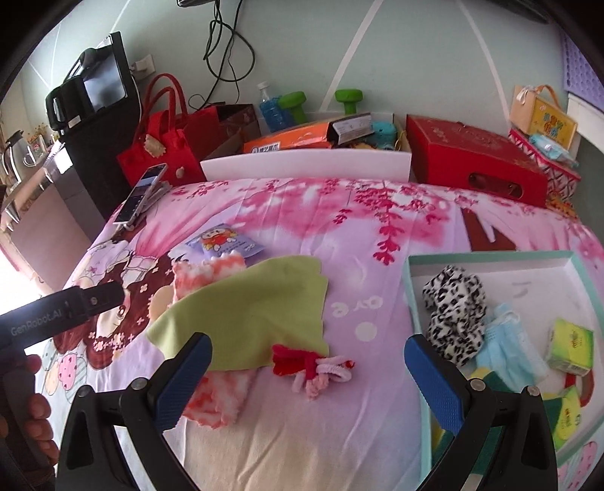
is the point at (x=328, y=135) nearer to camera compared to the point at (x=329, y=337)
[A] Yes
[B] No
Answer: B
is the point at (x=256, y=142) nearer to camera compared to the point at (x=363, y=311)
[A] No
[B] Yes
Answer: A
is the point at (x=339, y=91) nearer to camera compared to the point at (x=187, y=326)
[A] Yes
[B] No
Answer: B
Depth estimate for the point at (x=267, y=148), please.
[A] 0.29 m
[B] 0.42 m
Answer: B
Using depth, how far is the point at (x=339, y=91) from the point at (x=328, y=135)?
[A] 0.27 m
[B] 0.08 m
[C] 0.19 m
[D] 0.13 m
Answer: A
